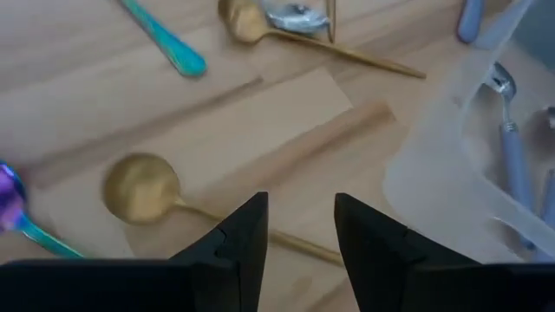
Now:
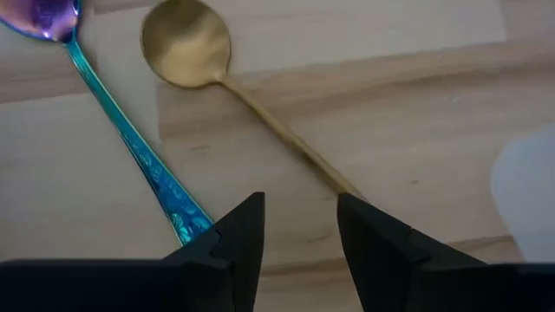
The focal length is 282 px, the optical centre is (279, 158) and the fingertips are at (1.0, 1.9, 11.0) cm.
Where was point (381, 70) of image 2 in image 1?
[289, 152]
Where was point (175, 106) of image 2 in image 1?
[145, 240]
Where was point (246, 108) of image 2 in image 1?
[205, 218]
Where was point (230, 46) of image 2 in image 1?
[176, 177]
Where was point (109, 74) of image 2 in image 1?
[70, 236]
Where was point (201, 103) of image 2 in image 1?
[166, 229]
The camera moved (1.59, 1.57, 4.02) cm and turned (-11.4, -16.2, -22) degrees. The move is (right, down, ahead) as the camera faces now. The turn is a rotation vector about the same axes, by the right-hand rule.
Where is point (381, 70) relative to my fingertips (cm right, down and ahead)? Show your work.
Match in image 1: (289, 152)
Lens distortion: small
Without the rotation = (289, 152) rotated by (11.4, 16.2, 22) degrees = (384, 115)
Shift in y = 115 - 70 = 45 px
Pixels from centre = 115 - 158 = -43 px
Depth = (focal length * move down - pixels from centre * move ahead) / shift = (282 * 1.57 - (-43) * 4.02) / 45 = (442.74 - (-172.86)) / 45 = 615.6 / 45 = 13.7 cm
Right of the camera = (x - centre x) * depth / focal length = (381 - 279) * 13.7 / 282 = 5.0 cm
Down from the camera = (y - centre y) * depth / focal length = (70 - 158) * 13.7 / 282 = -4.3 cm
Offset = (right, down, depth) - fingertips = (5.0, -4.3, 13.7) - (1.0, 1.9, 11.0) = (4.0, -6.2, 2.7) cm
Between the fingers? no
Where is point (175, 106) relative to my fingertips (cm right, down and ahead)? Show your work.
Match in image 1: (145, 240)
Lens distortion: small
Without the rotation = (145, 240) rotated by (11.4, 16.2, 22) degrees = (225, 143)
Shift in x = 225 - 175 = 50 px
Pixels from centre = 225 - 279 = -54 px
Depth = (focal length * move right - pixels from centre * move ahead) / shift = (282 * 1.59 - (-54) * 4.02) / 50 = (448.38 - (-217.08)) / 50 = 665.46 / 50 = 13.3 cm
Right of the camera = (x - centre x) * depth / focal length = (175 - 279) * 13.3 / 282 = -4.9 cm
Down from the camera = (y - centre y) * depth / focal length = (106 - 158) * 13.3 / 282 = -2.5 cm
Offset = (right, down, depth) - fingertips = (-4.9, -2.5, 13.3) - (1.0, 1.9, 11.0) = (-5.9, -4.4, 2.3) cm
Between the fingers? no
